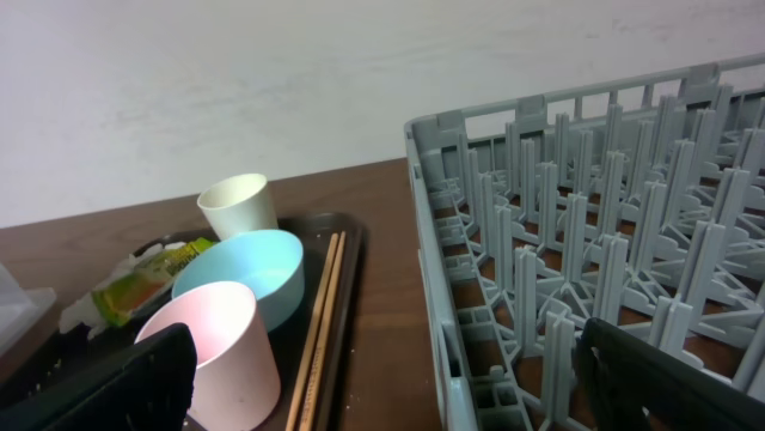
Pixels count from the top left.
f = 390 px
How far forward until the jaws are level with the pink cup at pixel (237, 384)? 9.1 cm
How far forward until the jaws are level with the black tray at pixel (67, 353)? 20.1 cm
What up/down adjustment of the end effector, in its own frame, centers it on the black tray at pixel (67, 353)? 20.0 cm down
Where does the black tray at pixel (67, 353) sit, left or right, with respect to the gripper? Left
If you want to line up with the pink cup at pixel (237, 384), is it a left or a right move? Left
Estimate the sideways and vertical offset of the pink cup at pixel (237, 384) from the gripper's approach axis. 8.3 cm left and 11.4 cm down
